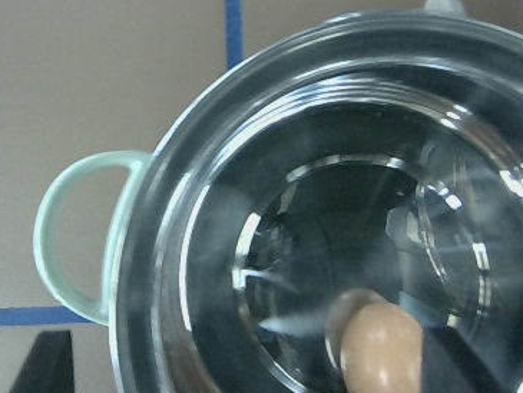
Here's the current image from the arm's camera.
1. How far does the hand need to go straight ahead to be even with the egg?
(A) 14.1 centimeters (B) 76.5 centimeters (C) 24.8 centimeters (D) 43.5 centimeters
A
2. Check whether the end effector's approach axis comes within 4 centimeters of the egg.
(A) No (B) Yes
A
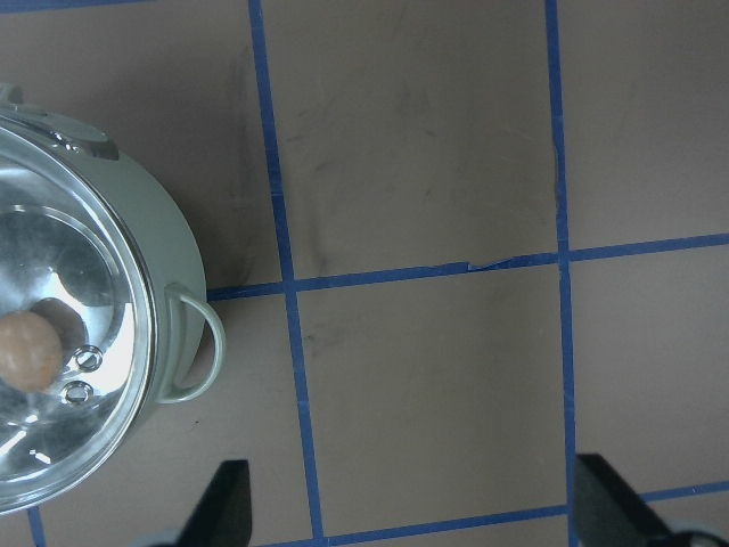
3. How far does the hand need to go straight ahead to be even with the egg?
(A) 20.0 centimeters (B) 87.6 centimeters (C) 41.8 centimeters (D) 183.3 centimeters
A
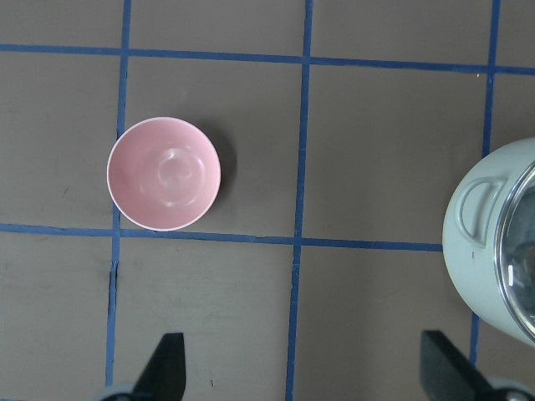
4. How far does the hand need to go straight ahead to be even with the pink bowl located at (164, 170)?
(A) 70.4 centimeters (B) 140.0 centimeters (C) 278.5 centimeters (D) 35.4 centimeters
D
